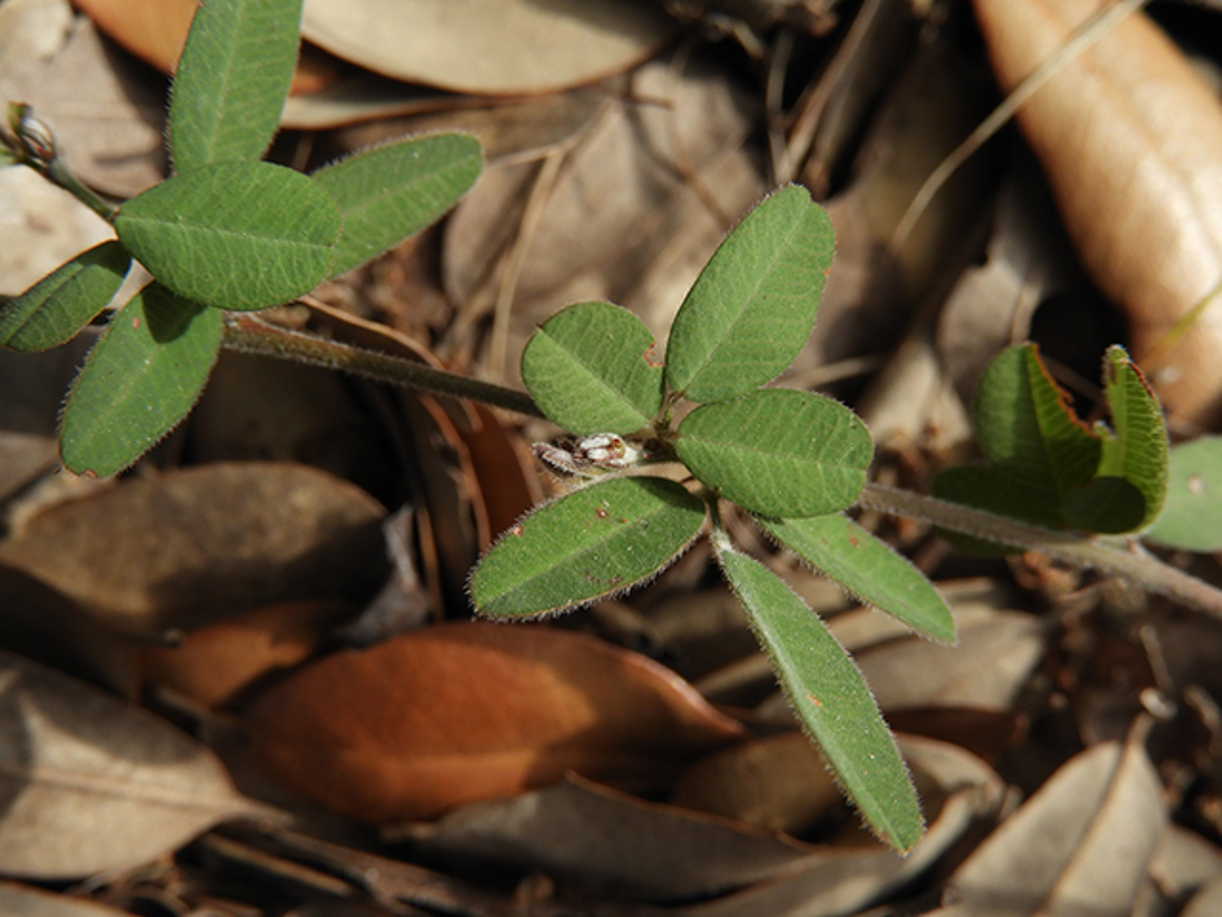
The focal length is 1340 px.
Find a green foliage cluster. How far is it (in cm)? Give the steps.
Position in the image: (716, 467)
Edges: (613, 306), (894, 845)
Size in pixels = √((894 − 613)² + (845 − 306)²) = 608 px
Physical size ≈ 3.6 cm
Distance from the camera = focal length × physical size ÷ size in pixels = 1340 × 3.6 ÷ 608 = 7.9 cm
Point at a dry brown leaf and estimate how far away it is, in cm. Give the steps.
Position in the image: (474, 719)
Edges: (252, 734), (734, 723)
Size in pixels = √((734 − 252)² + (734 − 723)²) = 482 px
Physical size ≈ 3.8 cm
Distance from the camera = focal length × physical size ÷ size in pixels = 1340 × 3.8 ÷ 482 = 10.6 cm
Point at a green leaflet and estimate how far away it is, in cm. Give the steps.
Position in the image: (829, 698)
Edges: (722, 537), (913, 843)
Size in pixels = √((913 − 722)² + (843 − 537)²) = 361 px
Physical size ≈ 2.1 cm
Distance from the camera = focal length × physical size ÷ size in pixels = 1340 × 2.1 ÷ 361 = 7.8 cm
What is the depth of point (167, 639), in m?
0.107
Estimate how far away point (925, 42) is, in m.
0.120
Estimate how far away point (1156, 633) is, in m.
0.119
